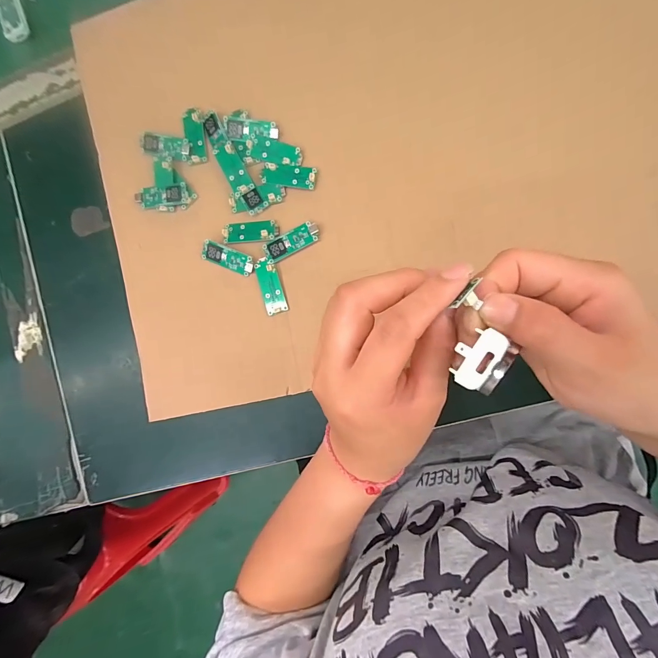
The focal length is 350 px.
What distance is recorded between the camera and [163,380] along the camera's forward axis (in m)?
0.338

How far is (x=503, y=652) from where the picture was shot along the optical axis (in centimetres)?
16.1

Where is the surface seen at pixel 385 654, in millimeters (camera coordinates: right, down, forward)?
(29, 167, 178)

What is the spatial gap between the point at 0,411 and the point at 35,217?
20.6cm

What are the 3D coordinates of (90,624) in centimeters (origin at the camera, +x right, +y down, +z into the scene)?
(-75.0, 93.0, 108.7)

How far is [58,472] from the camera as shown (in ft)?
1.135

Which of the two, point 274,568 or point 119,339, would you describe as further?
point 119,339

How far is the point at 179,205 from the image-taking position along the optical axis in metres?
0.322

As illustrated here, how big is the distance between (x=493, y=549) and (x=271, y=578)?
16.3 cm

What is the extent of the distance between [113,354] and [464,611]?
0.347 m

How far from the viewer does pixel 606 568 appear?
0.591 ft

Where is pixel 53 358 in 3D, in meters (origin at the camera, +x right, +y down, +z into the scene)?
(-0.281, 0.030, 0.352)

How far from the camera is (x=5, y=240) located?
36.1 centimetres

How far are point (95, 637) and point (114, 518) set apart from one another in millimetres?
702

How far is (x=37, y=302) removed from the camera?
0.356 metres

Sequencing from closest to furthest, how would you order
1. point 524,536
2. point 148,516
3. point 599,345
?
1. point 599,345
2. point 524,536
3. point 148,516

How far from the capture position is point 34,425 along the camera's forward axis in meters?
0.352

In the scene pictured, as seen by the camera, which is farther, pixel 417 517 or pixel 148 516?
pixel 148 516

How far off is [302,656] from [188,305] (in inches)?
11.47

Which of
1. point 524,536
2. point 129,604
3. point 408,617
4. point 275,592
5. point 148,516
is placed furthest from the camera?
point 129,604

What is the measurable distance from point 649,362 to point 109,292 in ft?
1.314

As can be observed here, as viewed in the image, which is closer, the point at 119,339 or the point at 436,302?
the point at 436,302

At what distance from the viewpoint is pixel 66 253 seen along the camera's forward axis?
1.150 ft
